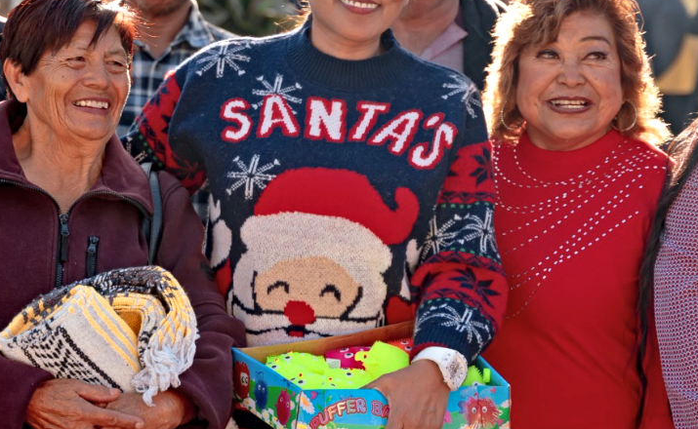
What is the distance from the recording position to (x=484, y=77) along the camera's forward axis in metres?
4.19

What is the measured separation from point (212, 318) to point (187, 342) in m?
0.20

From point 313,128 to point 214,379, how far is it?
68cm

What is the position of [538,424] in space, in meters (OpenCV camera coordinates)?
(0.48, 0.54, 3.10)

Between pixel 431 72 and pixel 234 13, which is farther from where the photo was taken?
pixel 234 13

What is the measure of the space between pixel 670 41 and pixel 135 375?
767 cm

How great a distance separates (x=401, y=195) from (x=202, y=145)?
52 centimetres

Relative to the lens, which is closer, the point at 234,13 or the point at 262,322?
the point at 262,322

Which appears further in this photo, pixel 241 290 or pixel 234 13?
pixel 234 13

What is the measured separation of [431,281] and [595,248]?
460 mm

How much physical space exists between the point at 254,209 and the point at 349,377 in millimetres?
495

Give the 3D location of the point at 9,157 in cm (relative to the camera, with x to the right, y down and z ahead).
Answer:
(-79, -13, 281)

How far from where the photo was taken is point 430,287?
118 inches

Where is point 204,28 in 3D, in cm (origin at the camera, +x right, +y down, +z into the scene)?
(-57, -73, 473)

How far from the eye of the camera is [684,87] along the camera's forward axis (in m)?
9.67

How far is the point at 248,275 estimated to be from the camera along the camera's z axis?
3.01 m

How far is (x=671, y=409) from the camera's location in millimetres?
3063

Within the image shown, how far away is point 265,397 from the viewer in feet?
9.20

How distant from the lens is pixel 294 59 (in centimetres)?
312

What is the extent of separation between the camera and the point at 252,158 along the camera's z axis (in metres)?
2.99

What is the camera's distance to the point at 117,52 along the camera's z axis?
2922mm
